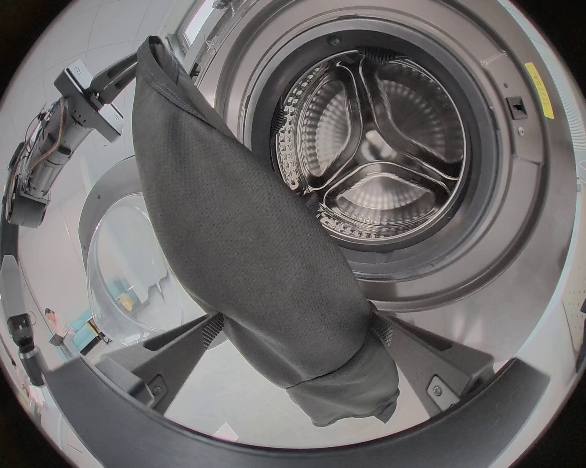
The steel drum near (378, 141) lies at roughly 0.335 metres from the camera.
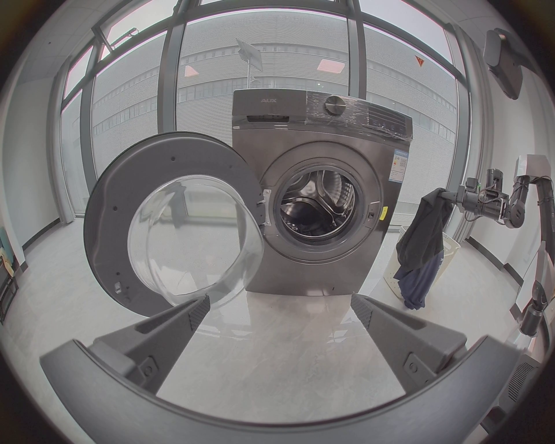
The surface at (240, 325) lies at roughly 0.553 metres from the camera.
